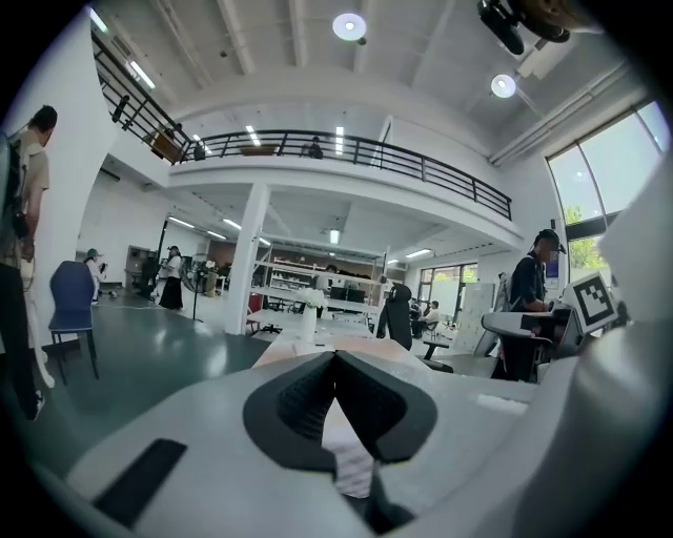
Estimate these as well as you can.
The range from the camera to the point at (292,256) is six hundred ninety-three centimetres.
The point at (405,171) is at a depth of two hundred fifty centimetres.
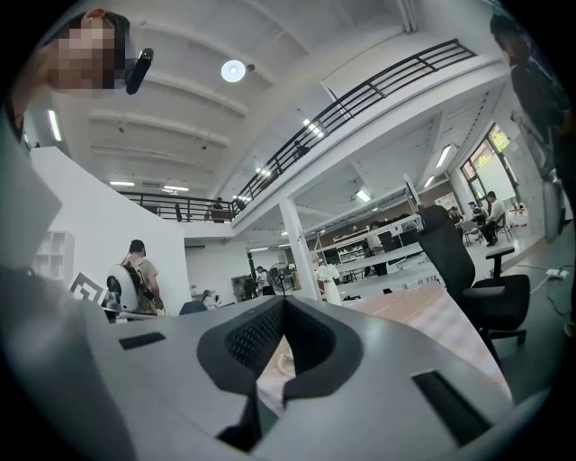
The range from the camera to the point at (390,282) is one hundred sixty-seven centimetres.
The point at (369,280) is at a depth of two hundred eighteen centimetres.
